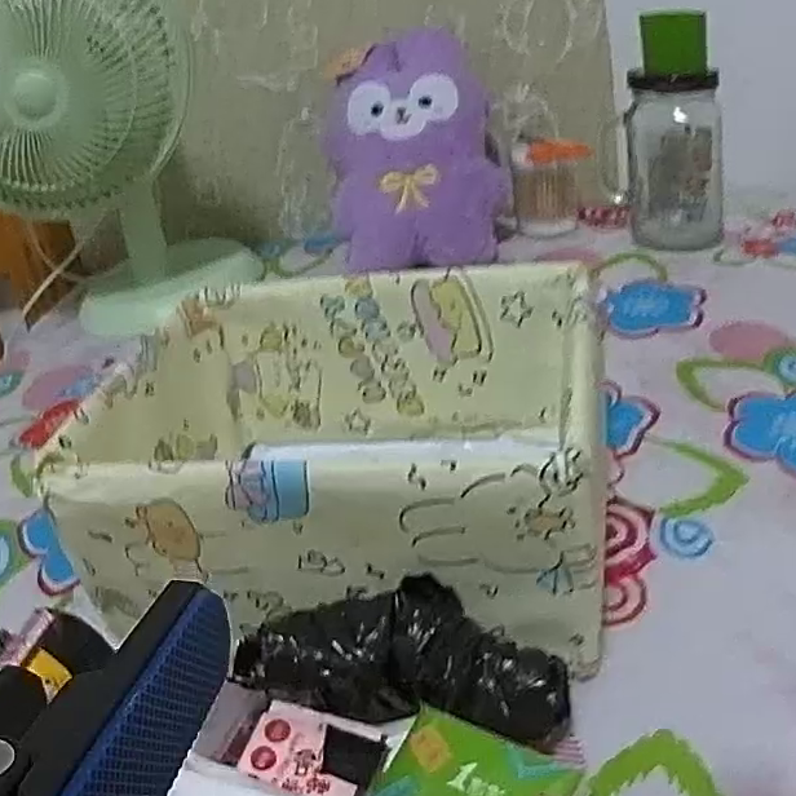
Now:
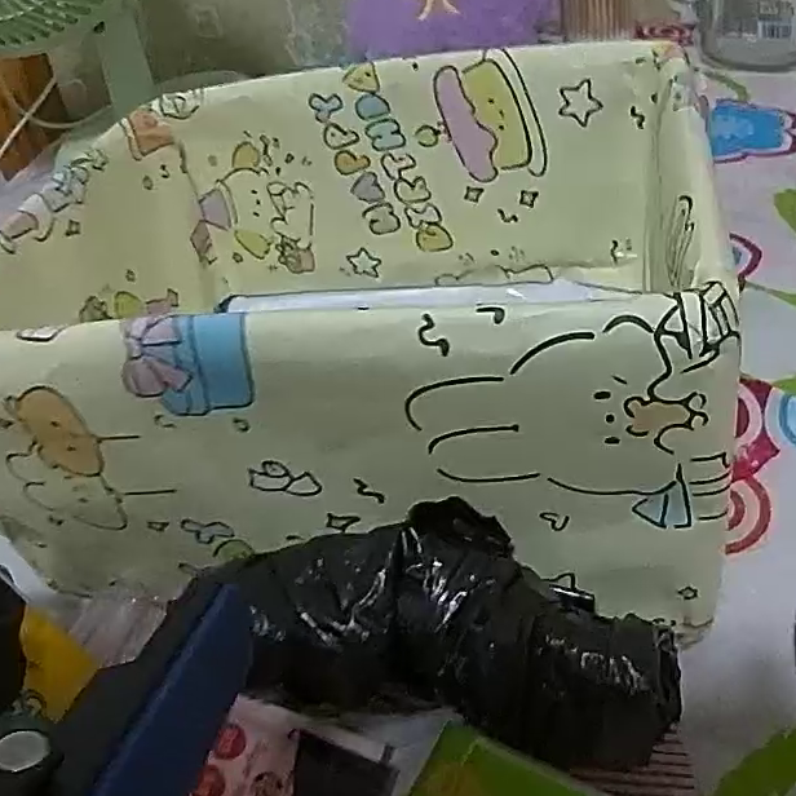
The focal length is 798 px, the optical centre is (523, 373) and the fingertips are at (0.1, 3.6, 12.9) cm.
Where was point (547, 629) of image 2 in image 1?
[483, 649]
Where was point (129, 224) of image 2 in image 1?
[185, 386]
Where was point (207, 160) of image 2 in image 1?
[240, 340]
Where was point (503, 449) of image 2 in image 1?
[456, 543]
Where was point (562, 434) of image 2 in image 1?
[490, 534]
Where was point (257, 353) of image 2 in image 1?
[313, 483]
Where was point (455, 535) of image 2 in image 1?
[427, 597]
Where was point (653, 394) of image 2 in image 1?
[541, 509]
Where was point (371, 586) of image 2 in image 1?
[375, 627]
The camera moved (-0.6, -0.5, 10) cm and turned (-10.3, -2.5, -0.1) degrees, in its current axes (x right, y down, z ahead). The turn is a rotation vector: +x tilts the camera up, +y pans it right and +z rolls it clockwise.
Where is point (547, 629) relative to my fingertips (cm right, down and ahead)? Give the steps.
Match in image 1: (483, 649)
Lens distortion: too large to triangulate
Estimated depth: about 13.6 cm
Right of the camera = (x - centre x) * depth / focal length = (547 - 523) * 13.6 / 798 = 0.4 cm
Down from the camera = (y - centre y) * depth / focal length = (629 - 373) * 13.6 / 798 = 4.4 cm
From the fingertips = (right, down, depth) - fingertips = (0.4, 4.4, 13.6) - (0.1, 3.6, 12.9) = (0.3, 0.8, 0.7) cm
If I closed now, would that point be between the fingertips? maybe
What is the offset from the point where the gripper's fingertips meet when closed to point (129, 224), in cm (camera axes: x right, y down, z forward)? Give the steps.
Match in image 1: (185, 386)
Lens distortion: too large to triangulate
Estimated depth: about 24.5 cm
Right of the camera: about -13.4 cm
Down from the camera: about -5.1 cm
From the fingertips = (right, down, depth) - fingertips = (-13.4, -5.1, 24.5) - (0.1, 3.6, 12.9) = (-13.5, -8.7, 11.6) cm
If I closed now, would that point be between the fingertips? no
